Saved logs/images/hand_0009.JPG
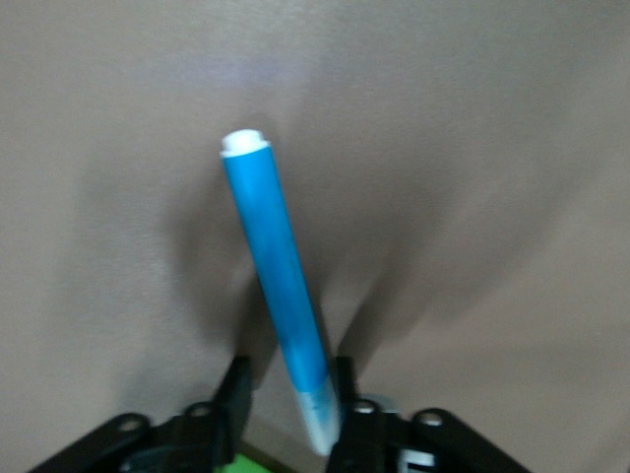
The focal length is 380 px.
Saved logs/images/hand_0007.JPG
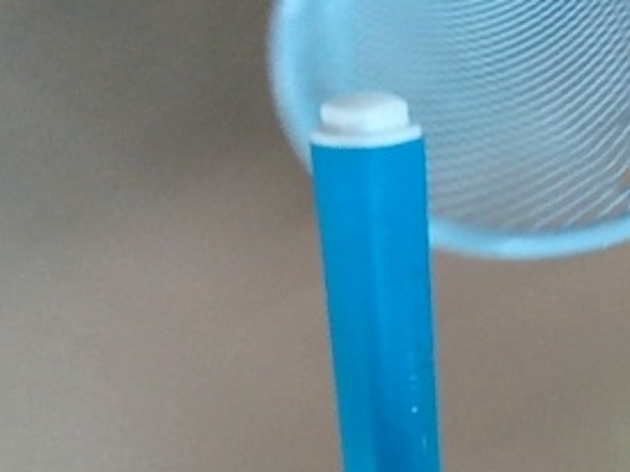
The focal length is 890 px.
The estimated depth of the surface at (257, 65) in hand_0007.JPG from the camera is 27.0 cm.
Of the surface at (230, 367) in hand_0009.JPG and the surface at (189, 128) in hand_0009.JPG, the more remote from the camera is the surface at (230, 367) in hand_0009.JPG.
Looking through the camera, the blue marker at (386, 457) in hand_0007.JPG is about 12.8 cm away.
